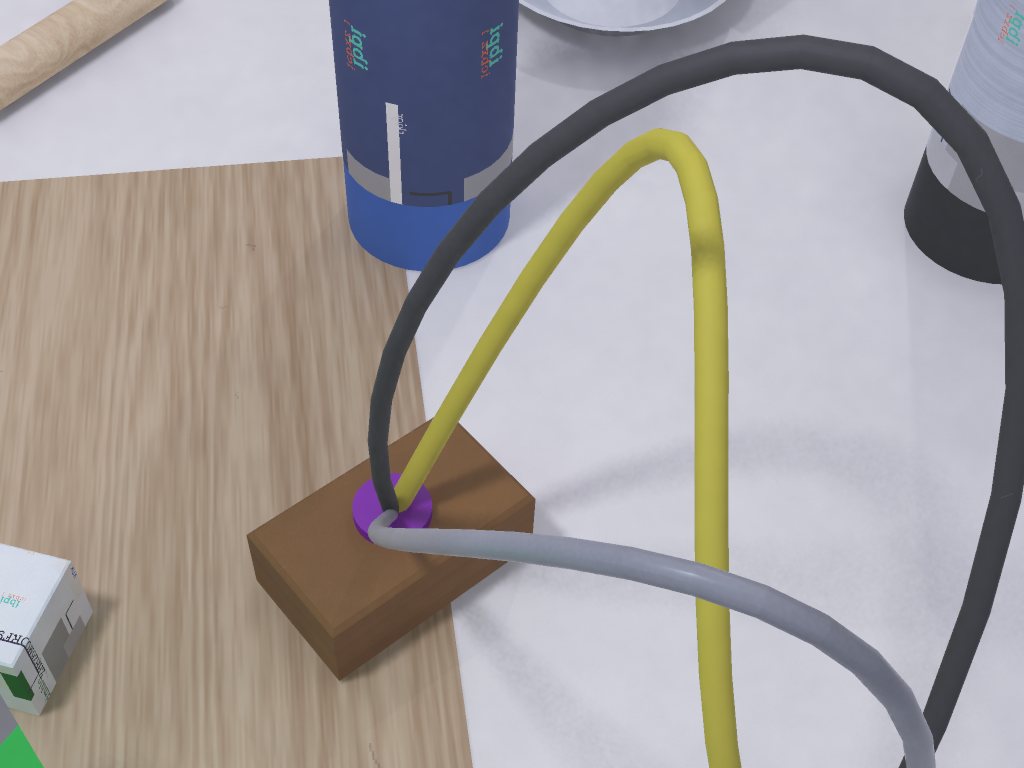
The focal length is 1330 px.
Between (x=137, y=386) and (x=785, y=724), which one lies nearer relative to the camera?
(x=785, y=724)

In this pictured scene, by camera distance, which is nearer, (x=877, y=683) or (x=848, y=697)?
(x=877, y=683)

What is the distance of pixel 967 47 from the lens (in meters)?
0.557

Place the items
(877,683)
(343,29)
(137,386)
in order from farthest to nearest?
(137,386) → (343,29) → (877,683)

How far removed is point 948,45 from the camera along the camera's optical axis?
724 millimetres

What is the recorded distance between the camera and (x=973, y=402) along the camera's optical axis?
56.7 centimetres

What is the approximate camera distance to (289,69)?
0.694 meters

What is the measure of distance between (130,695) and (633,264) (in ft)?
0.949

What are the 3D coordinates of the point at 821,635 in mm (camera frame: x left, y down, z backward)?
(-41, 33, -176)

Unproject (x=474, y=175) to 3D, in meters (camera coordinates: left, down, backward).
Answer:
(0.016, -0.089, -0.568)

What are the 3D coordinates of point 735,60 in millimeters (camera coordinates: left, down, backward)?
(-42, -61, -251)

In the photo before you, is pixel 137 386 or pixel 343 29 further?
pixel 137 386

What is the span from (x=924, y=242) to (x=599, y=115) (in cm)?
39.1

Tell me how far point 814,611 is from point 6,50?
0.591 metres

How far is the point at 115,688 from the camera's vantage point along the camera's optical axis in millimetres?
472

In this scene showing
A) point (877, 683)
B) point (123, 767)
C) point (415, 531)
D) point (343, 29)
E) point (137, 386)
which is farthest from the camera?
point (137, 386)

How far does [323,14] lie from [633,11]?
6.65 inches

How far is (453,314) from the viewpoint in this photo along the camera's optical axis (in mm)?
590

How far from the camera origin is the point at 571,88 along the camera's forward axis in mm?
691

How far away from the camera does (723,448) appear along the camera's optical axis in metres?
0.309

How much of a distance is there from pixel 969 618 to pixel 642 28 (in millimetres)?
452

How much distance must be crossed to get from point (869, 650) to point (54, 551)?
39.5 cm

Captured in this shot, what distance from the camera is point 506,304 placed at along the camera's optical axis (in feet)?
1.368
